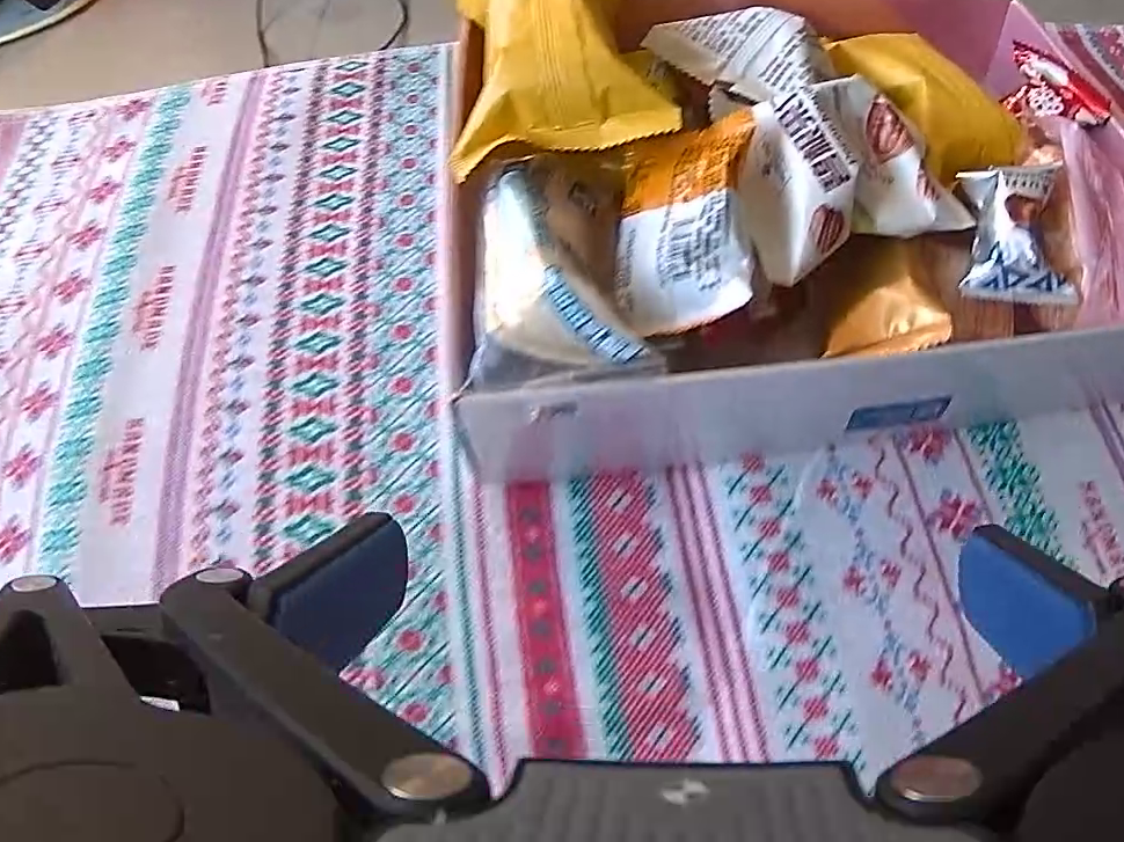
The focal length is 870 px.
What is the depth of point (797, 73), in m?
0.291
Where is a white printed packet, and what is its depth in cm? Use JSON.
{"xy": [797, 185], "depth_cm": 25.8}
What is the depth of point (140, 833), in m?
0.045
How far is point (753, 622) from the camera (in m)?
0.227
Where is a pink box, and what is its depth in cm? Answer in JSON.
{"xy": [797, 405], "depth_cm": 23.6}
